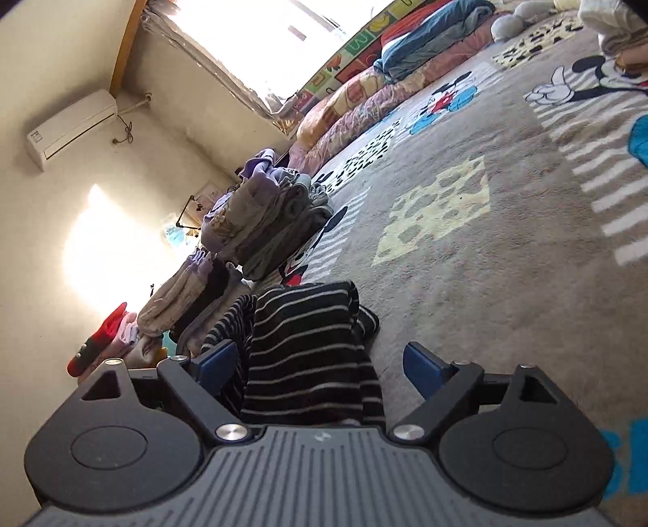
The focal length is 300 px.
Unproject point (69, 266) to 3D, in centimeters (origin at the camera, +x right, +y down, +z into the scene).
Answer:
(-158.1, -4.2, 141.9)

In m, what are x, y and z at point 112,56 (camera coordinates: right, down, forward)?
(-1.676, -1.736, 1.508)

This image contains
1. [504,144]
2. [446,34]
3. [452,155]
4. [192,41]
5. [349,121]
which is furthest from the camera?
[192,41]

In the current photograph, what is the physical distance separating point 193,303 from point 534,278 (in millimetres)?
645

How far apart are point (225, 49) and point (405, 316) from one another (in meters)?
2.11

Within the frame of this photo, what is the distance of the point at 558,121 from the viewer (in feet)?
0.65

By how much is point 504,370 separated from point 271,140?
2.15 m

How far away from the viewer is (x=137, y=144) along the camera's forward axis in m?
1.96

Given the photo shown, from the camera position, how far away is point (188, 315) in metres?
0.64

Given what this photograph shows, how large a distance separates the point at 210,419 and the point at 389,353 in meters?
0.16

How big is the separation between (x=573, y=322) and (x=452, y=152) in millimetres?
307

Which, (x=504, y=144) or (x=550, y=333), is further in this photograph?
(x=504, y=144)

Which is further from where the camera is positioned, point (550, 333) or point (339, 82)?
point (339, 82)

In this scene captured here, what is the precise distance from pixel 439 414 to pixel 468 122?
1.439 ft

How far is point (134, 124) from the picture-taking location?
1969mm

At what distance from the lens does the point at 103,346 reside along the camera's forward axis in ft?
1.69

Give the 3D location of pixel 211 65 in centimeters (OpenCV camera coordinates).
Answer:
(-70.0, -132.3, 151.0)

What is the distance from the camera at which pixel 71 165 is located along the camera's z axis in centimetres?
155.1

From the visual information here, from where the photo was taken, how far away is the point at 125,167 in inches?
72.54

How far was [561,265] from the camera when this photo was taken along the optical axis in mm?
130

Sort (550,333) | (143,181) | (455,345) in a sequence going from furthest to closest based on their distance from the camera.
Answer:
1. (143,181)
2. (455,345)
3. (550,333)

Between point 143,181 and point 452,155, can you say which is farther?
point 143,181

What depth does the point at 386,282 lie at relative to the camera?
272 millimetres
